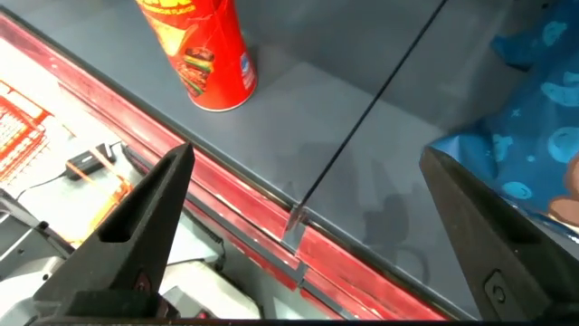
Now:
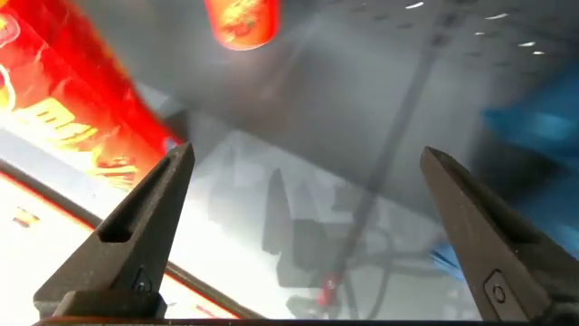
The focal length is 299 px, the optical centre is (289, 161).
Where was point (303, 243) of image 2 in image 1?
[308, 131]
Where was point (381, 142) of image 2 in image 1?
[393, 58]
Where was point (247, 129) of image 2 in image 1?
[272, 41]
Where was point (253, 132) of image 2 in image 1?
[277, 44]
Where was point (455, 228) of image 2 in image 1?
on the gripper
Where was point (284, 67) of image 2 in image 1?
out of view
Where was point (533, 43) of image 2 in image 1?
out of view
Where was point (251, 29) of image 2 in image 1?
out of view
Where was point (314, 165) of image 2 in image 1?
[328, 72]
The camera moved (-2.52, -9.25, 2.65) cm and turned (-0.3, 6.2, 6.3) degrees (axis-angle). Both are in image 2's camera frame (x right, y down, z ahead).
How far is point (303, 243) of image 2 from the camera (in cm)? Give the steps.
Match in image 1: (308, 131)
Lens distortion: small
With the camera's turn undone = (308, 131) rotated by (0.3, -6.2, -6.3) degrees = (272, 129)
Disparity in y = 129 − 243 = -114 px
Pixels from centre = 129 − 161 = -32 px
Depth = (focal length × move down − pixels from centre × move ahead) / disparity = (299 × (-9.25) − (-32) × 2.65) / (-114) = (-2765.75 − (-84.8)) / (-114) = -2680.95 / (-114) = 23.5 cm
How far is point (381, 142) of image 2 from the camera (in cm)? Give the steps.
Match in image 1: (393, 58)
Lens distortion: small
With the camera's turn undone = (393, 58) rotated by (0.3, -6.2, -6.3) degrees = (347, 50)
Disparity in y = 50 − 142 = -92 px
Pixels from centre = 50 − 161 = -111 px
Depth = (focal length × move down − pixels from centre × move ahead) / disparity = (299 × (-9.25) − (-111) × 2.65) / (-92) = (-2765.75 − (-294.15)) / (-92) = -2471.6 / (-92) = 26.9 cm
